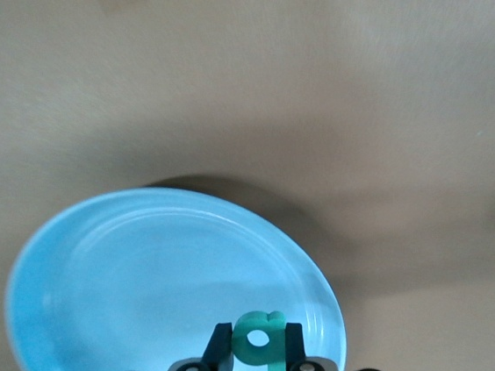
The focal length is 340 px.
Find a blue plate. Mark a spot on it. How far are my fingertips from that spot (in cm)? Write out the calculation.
Where the fingertips would meet: pixel (258, 342), depth ≈ 16.4 cm
Blue plate: pixel (124, 284), depth ≈ 20.7 cm
Ahead = object depth - fingertip depth = 20.7 - 16.4 = 4.3 cm
Right of the fingertips ≈ -8.5 cm
Down from the fingertips ≈ -1.9 cm
Straight-line distance = sqrt(ahead^2 + right^2 + down^2) = sqrt(4.3^2 + (-8.5)^2 + (-1.9)^2) = 9.7 cm
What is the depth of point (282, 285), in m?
0.201
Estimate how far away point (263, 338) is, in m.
0.175
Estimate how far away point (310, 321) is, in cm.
20.6
